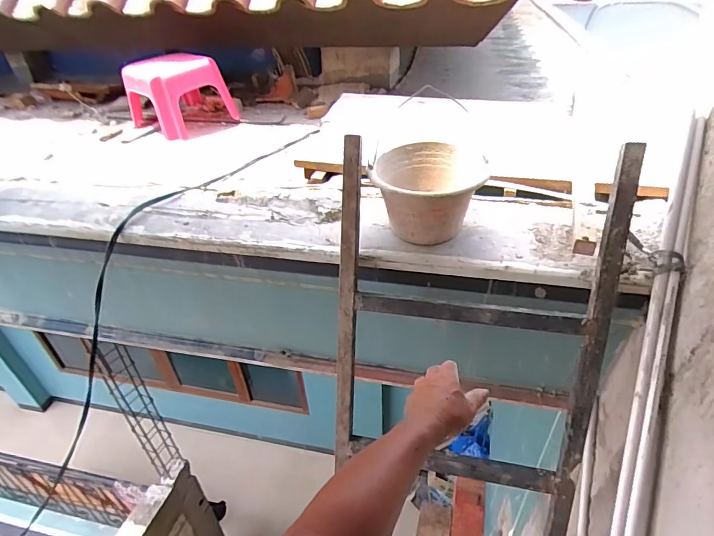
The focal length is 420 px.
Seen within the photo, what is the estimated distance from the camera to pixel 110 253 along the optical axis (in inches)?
43.82

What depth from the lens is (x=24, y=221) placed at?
115.7 centimetres

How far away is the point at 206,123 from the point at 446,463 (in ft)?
5.185

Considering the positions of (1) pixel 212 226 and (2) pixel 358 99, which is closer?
(1) pixel 212 226

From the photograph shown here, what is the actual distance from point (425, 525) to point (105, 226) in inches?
52.27

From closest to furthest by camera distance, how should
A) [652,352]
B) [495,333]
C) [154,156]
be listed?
1. [652,352]
2. [495,333]
3. [154,156]

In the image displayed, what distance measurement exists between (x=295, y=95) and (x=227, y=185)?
0.919 meters

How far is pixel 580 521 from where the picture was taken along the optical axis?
1.165m

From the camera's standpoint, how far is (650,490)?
0.857 m

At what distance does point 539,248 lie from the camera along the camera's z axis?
2.953 ft

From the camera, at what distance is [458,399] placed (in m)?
0.535

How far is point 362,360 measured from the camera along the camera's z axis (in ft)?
4.240

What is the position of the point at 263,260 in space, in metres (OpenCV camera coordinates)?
(-0.233, -0.018, 1.048)

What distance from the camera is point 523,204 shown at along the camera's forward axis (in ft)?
3.410

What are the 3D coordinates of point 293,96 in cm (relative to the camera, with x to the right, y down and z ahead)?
(-29.5, -79.3, 196.3)

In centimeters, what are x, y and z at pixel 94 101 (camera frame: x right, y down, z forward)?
(-131.1, -82.9, 211.1)

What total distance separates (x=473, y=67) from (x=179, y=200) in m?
2.014

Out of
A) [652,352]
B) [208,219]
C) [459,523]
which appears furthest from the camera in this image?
[459,523]

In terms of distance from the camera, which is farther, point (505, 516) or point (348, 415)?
point (505, 516)

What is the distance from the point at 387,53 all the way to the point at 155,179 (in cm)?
114.1

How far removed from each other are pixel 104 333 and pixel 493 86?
1999 mm

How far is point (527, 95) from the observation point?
6.205 feet
